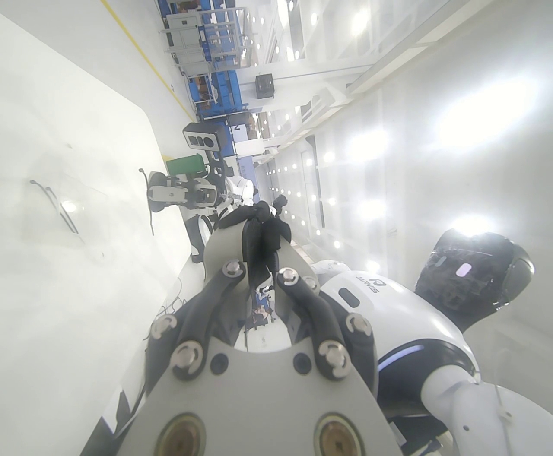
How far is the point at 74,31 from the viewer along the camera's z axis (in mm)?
1447

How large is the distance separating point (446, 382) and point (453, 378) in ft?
0.04

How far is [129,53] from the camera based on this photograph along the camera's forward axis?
2.27 m

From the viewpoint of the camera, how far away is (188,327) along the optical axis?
0.222 feet

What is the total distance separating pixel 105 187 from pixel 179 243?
0.39 metres

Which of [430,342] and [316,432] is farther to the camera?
[430,342]

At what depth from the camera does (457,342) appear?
1.200 feet

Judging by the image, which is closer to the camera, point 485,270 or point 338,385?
point 338,385

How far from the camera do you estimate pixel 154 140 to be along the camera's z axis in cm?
75.1

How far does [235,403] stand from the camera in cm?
5.2

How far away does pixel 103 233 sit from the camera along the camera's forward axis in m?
0.39

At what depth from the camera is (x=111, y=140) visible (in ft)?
1.60

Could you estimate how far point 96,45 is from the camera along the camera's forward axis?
167.6 centimetres

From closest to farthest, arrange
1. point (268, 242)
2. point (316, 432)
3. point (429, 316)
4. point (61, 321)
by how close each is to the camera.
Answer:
point (316, 432) < point (268, 242) < point (61, 321) < point (429, 316)

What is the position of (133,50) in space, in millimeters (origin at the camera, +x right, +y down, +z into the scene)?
(-1647, -2190, 2402)

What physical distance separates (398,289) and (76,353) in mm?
609

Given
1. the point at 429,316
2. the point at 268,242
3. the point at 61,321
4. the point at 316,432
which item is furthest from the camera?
the point at 429,316

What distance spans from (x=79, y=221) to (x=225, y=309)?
0.41 meters

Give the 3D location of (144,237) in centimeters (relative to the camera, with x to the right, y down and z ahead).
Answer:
(-33.9, 3.0, 53.9)

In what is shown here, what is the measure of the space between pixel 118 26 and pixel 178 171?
162.6 cm

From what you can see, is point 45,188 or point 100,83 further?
point 100,83

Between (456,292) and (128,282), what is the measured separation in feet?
2.48

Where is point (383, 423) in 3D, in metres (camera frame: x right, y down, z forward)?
(0.030, 0.050, 0.049)
